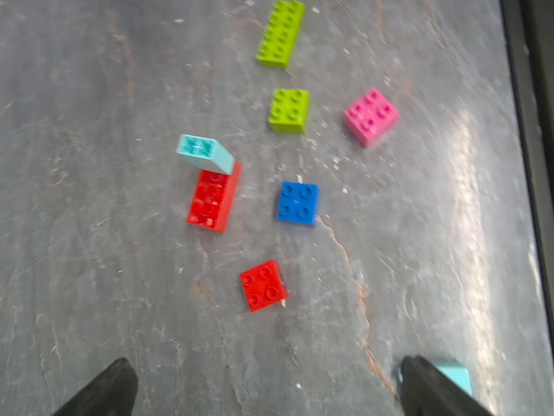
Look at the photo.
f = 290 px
> Using screen coordinates where y increases downward, is the dy needed to move a cursor from the lime brick at (288, 11) to the blue brick at (300, 195) negative or positive?
positive
> When shrinking the frame from the right edge only, which survives the crop longest, the blue brick at (300, 195) or the light-blue lego brick at (206, 154)?
the light-blue lego brick
> If you cut the photo vertically between the blue brick at (300, 195) and the light-blue lego brick at (206, 154), would the light-blue lego brick at (206, 154) be on the right-hand piece?
no
> Taking image rows numbered from the bottom, is the row of the light-blue lego brick at (206, 154) minus the row of the lime brick at (288, 11) negative or positive?
negative
